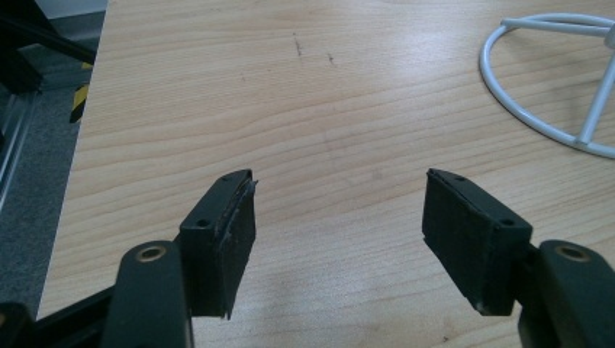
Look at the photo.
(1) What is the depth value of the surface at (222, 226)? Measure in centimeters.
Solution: Roughly 7.3 cm from the viewpoint.
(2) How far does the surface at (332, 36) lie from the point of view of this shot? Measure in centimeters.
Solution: Around 23.5 cm.
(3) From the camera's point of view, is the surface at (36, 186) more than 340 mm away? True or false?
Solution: true
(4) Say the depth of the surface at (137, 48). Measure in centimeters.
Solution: It's 23.5 cm away.
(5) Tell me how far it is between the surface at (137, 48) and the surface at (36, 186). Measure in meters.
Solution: I'd say 0.877 m.
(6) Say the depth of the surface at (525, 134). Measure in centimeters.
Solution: That's 17.8 cm.
